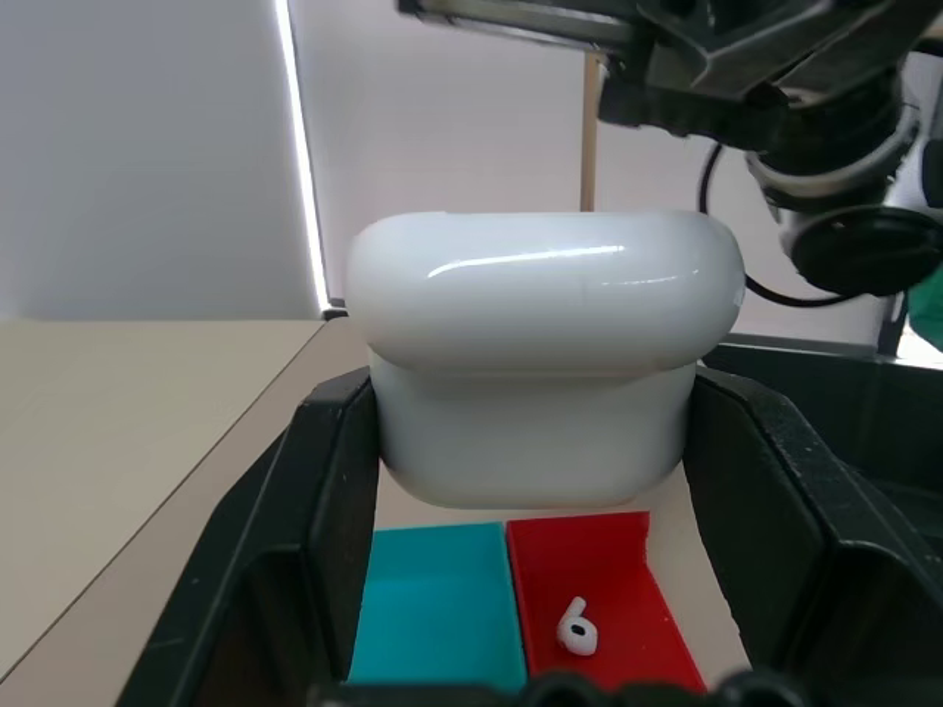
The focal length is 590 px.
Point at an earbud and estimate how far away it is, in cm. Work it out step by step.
Location: (578, 634)
Endpoints: (577, 597), (577, 654)
Apparent span = 654 - 597 = 57 px
True span: about 2.4 cm
Distance from the camera = focal length * true span / apparent span = 590 * 2.4 / 57 = 24.8 cm
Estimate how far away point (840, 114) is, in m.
0.222
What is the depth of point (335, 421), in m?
0.080
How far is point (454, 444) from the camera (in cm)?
9.0
